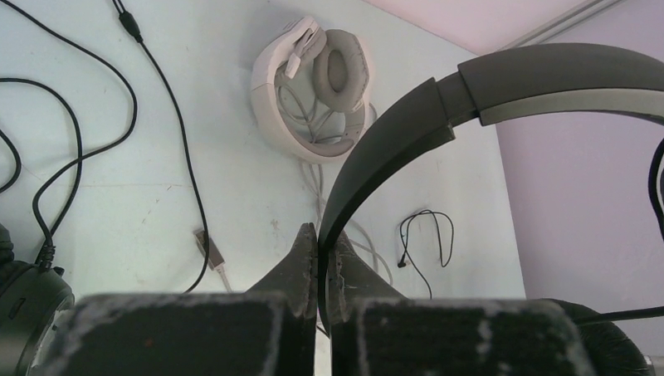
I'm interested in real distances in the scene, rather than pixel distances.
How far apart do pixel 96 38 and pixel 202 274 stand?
29.1 cm

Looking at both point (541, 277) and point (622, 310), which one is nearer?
point (622, 310)

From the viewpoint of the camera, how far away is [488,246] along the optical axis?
74.5 cm

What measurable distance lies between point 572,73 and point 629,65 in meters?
0.014

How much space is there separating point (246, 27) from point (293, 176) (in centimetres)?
22.8

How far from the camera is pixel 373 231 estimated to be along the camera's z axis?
570mm

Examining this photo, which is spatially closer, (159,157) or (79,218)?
(79,218)

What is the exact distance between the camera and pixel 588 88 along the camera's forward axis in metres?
0.073

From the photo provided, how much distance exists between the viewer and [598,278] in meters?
0.719

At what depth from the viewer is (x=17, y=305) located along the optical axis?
0.241 metres

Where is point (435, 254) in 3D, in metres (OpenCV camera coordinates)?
(0.186, 0.120, 0.644)

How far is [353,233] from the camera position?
21.51 inches

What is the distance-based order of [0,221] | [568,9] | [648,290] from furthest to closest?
[568,9] > [648,290] > [0,221]

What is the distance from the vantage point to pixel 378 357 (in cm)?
3.1

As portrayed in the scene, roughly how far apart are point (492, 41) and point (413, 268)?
23.71 inches

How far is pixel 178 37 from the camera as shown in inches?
17.84

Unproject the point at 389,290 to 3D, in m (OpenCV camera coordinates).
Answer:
(0.013, 0.023, 0.081)

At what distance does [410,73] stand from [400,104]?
26.58 inches

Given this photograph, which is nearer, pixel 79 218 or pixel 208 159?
pixel 79 218

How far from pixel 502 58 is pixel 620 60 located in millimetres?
24

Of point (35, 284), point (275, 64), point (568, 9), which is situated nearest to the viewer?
point (35, 284)

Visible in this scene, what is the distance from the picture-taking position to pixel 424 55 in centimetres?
76.5

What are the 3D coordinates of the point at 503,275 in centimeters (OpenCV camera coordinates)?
(36.3, 18.5, 75.3)
